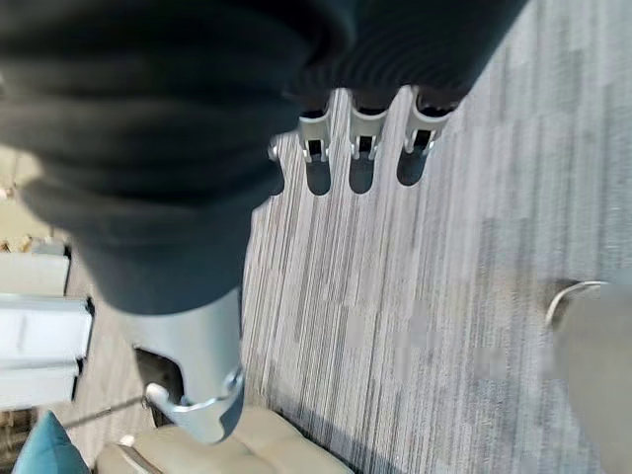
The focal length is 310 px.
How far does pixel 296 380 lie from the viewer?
3.063ft

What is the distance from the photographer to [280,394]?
97.5cm

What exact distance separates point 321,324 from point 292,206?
1.336ft

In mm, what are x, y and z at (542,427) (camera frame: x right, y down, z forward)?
(403, 293, 520)

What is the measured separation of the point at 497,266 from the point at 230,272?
0.66 m

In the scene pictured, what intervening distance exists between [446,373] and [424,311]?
131 mm

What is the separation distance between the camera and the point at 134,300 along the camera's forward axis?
0.06m

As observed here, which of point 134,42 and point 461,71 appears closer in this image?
point 134,42

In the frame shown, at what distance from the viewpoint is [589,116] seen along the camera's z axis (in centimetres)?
53.3

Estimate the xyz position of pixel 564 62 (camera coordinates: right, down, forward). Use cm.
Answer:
(48.3, -34.9, 56.9)

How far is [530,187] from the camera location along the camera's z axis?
0.58 meters

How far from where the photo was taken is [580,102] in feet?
1.79

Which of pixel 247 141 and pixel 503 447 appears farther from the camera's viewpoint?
pixel 503 447

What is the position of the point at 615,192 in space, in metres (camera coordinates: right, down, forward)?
(0.502, -0.096, 0.495)

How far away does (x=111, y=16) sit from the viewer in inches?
1.47

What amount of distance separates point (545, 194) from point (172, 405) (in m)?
0.68

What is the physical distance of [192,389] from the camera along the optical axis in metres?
0.10

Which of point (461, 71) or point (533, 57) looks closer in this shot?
point (461, 71)

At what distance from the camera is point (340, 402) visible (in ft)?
2.68

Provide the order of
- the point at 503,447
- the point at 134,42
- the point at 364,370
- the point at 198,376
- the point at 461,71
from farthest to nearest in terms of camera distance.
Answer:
the point at 364,370, the point at 503,447, the point at 198,376, the point at 461,71, the point at 134,42

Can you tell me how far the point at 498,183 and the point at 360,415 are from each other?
61.0 cm

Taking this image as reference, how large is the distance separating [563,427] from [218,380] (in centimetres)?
64.8

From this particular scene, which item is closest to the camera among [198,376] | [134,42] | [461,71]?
[134,42]
